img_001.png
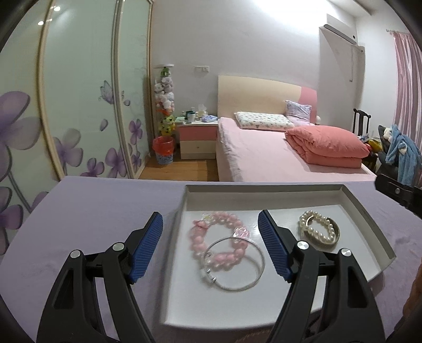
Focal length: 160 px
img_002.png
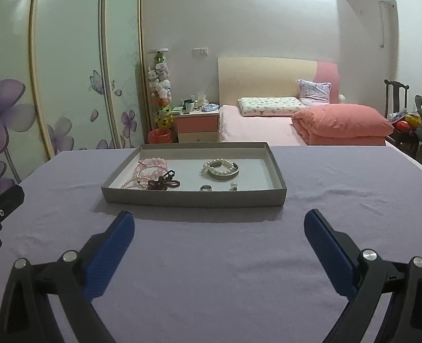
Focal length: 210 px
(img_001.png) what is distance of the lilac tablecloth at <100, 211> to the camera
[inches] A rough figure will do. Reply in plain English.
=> Roughly 9in.
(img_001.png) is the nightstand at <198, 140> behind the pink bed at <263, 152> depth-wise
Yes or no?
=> Yes.
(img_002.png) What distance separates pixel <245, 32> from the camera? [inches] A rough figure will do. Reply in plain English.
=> It's about 76in away.
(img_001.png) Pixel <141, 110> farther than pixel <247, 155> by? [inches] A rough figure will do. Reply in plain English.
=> by 21in
